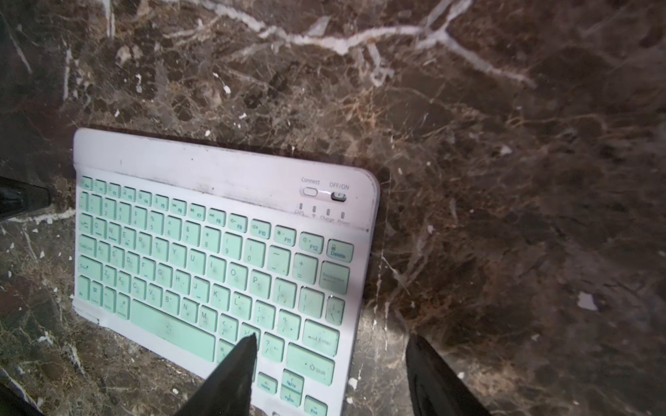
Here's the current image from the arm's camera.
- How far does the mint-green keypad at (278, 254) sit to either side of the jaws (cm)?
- It's 3.1 centimeters to the left.
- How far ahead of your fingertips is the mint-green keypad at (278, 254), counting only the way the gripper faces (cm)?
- Approx. 4.9 centimeters.
